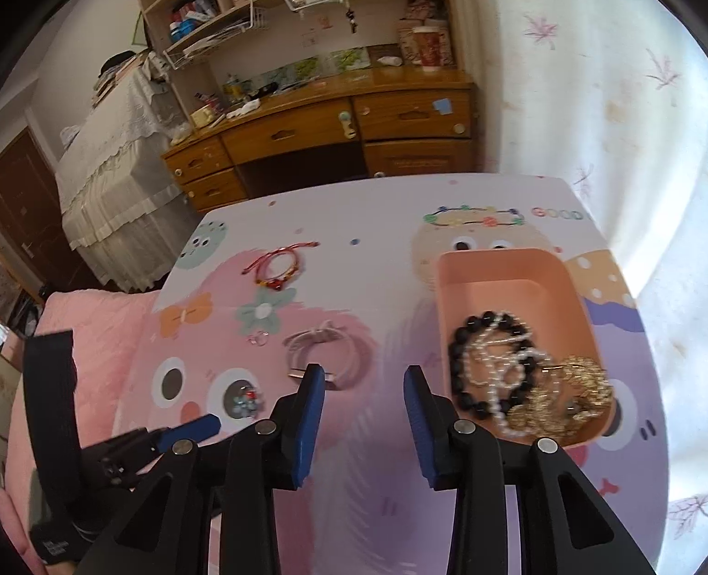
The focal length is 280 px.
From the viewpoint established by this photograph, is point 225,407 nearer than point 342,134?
Yes

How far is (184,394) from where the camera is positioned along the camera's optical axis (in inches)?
10.60

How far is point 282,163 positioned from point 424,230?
78.9 centimetres

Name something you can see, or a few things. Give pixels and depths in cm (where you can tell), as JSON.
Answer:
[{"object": "black bead bracelet", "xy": [462, 357]}, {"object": "pearl strand", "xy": [489, 357]}, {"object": "watch", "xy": [328, 353], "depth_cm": 26.4}, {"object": "orange tray", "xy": [503, 284], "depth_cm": 26.1}, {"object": "pale flowered curtain", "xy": [627, 127]}, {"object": "gold chain", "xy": [572, 394]}]

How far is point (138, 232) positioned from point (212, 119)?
0.754m

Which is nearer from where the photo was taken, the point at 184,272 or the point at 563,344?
the point at 563,344

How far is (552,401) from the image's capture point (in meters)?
0.174

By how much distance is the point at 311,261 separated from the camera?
347 millimetres

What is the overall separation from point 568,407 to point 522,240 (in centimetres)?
20.2

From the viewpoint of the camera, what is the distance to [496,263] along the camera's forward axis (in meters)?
0.248

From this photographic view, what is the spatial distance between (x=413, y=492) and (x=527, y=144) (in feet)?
1.748

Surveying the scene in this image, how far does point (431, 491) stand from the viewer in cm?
16.7

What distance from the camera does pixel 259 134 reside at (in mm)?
834

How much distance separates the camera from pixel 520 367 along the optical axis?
192mm

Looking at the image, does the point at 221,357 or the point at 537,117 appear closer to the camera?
the point at 221,357

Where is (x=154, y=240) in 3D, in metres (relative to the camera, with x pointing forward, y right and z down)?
(1.240, -1.081, -0.269)

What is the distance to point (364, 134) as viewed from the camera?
2.579 ft

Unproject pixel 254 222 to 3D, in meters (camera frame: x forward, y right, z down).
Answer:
(0.438, -0.164, -0.108)
